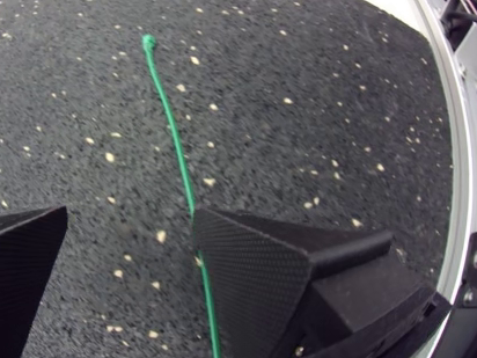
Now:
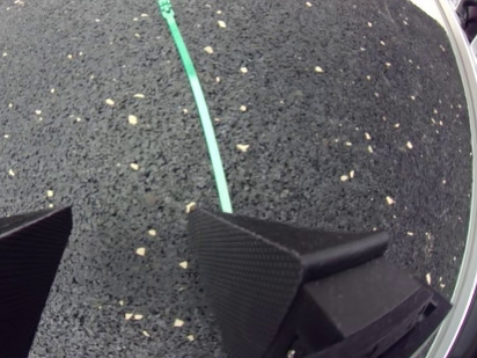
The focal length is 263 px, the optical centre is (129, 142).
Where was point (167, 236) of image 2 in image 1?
[140, 261]
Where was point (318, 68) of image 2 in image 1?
[288, 100]
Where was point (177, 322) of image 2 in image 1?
[152, 334]
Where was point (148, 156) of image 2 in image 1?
[123, 191]
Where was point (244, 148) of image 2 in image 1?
[210, 182]
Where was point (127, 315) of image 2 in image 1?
[109, 328]
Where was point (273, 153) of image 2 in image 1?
[238, 185]
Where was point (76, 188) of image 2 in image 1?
hidden
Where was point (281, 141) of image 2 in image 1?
[246, 174]
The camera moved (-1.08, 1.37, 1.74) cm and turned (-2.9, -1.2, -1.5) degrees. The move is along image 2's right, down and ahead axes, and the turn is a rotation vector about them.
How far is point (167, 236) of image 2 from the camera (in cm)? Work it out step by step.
Match in image 1: (140, 261)
Lens distortion: too large to triangulate
Depth ≈ 12.3 cm
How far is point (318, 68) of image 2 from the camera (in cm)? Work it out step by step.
Match in image 1: (288, 100)
Lens distortion: too large to triangulate
Depth ≈ 13.0 cm
